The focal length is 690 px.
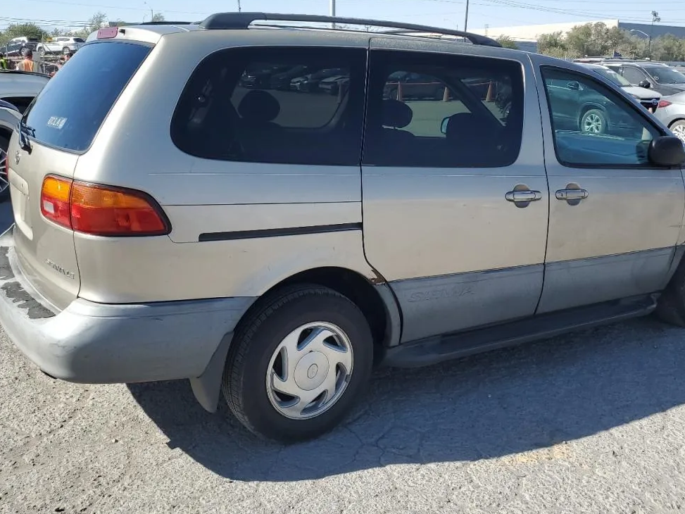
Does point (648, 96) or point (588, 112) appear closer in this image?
point (588, 112)

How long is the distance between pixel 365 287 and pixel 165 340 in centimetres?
100

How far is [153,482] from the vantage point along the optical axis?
296cm

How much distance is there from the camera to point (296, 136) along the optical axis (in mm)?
3058

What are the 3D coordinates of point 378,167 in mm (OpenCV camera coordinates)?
(169, -422, 3230)

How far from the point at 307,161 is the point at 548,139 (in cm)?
151

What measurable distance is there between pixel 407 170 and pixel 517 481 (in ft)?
4.86

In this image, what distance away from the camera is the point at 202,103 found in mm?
2869

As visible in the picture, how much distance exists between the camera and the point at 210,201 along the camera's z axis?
277 centimetres

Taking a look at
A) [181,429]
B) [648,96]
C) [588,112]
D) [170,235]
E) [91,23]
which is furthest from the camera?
[91,23]

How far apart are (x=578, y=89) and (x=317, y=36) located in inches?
69.9

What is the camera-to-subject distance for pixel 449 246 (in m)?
3.45

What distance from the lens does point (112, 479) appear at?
2970mm

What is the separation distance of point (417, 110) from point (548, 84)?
89 cm

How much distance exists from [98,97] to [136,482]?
1.65 meters

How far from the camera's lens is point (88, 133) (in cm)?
287

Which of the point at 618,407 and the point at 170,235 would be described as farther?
the point at 618,407

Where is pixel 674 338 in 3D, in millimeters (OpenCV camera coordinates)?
(2242, 549, 4673)

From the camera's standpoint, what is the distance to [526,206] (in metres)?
3.67

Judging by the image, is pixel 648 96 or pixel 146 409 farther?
pixel 648 96

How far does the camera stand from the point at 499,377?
158 inches

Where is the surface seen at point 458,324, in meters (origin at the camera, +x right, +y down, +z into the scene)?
(0.61, 0.36, 3.66)

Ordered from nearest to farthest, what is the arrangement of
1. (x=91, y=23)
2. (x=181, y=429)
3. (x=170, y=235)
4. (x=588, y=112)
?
(x=170, y=235)
(x=181, y=429)
(x=588, y=112)
(x=91, y=23)
